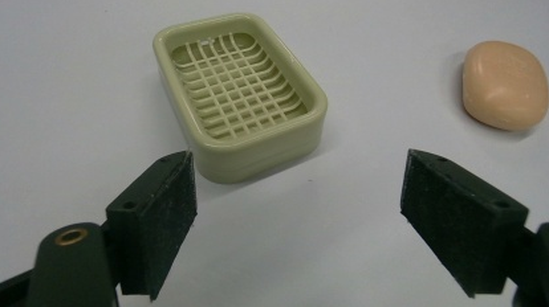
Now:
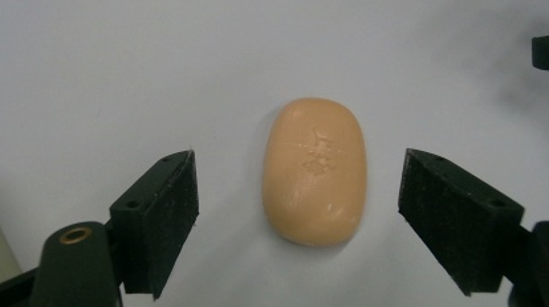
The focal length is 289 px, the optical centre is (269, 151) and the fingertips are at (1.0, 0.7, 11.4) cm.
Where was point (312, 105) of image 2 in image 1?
[501, 44]
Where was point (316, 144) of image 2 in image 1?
[515, 61]
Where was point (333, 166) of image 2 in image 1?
[530, 74]
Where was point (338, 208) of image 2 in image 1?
[535, 100]
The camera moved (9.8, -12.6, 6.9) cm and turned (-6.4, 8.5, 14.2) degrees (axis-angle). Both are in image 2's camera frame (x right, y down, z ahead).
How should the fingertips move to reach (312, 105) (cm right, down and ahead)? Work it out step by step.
Match in image 1: (501, 44)
Lens distortion: small
Corrected for the turn = (501, 44) rotated by (6.4, -8.5, -14.2) degrees = (414, -30)
Disparity in y = -30 - 105 = -135 px
Pixels from centre = -30 - 151 = -181 px
Depth = (focal length * move down - pixels from centre * move ahead) / disparity = (289 * (-12.6) - (-181) * 6.9) / (-135) = (-3641.4 - (-1248.9)) / (-135) = -2392.5 / (-135) = 17.7 cm
Right of the camera = (x - centre x) * depth / focal length = (312 - 269) * 17.7 / 289 = 2.6 cm
Down from the camera = (y - centre y) * depth / focal length = (105 - 151) * 17.7 / 289 = -2.8 cm
Offset = (right, down, depth) - fingertips = (2.6, -2.8, 17.7) - (1.0, 0.7, 11.4) = (1.6, -3.5, 6.3) cm
Between the fingers? no
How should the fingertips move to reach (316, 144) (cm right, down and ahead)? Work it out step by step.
Match in image 1: (515, 61)
Lens distortion: small
Corrected for the turn = (515, 61) rotated by (6.4, -8.5, -14.2) degrees = (429, -15)
Disparity in y = -15 - 144 = -159 px
Pixels from centre = -15 - 151 = -166 px
Depth = (focal length * move down - pixels from centre * move ahead) / disparity = (289 * (-12.6) - (-166) * 6.9) / (-159) = (-3641.4 - (-1145.4)) / (-159) = -2496 / (-159) = 15.7 cm
Right of the camera = (x - centre x) * depth / focal length = (316 - 269) * 15.7 / 289 = 2.6 cm
Down from the camera = (y - centre y) * depth / focal length = (144 - 151) * 15.7 / 289 = -0.4 cm
Offset = (right, down, depth) - fingertips = (2.6, -0.4, 15.7) - (1.0, 0.7, 11.4) = (1.6, -1.1, 4.3) cm
Between the fingers? no
